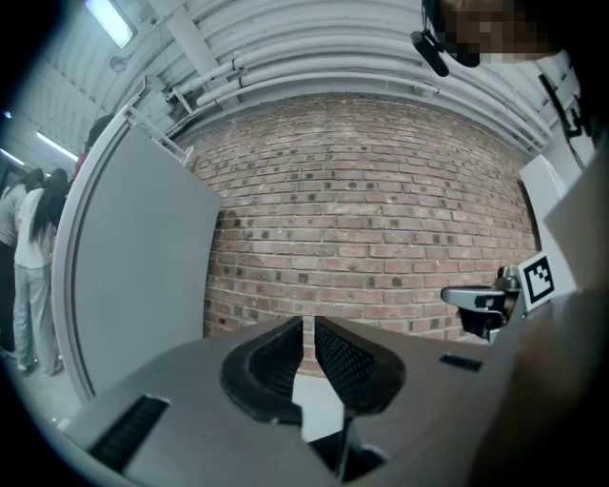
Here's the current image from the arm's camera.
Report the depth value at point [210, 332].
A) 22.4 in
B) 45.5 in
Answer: A) 22.4 in
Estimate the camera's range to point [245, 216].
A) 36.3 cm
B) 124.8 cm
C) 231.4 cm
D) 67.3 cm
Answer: D) 67.3 cm
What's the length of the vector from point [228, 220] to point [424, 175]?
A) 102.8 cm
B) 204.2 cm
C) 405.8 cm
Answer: A) 102.8 cm
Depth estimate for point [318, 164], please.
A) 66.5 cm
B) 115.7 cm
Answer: A) 66.5 cm
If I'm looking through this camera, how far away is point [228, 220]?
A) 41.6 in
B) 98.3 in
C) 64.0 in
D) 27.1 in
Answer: D) 27.1 in
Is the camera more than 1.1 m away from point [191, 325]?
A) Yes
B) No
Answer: B) No
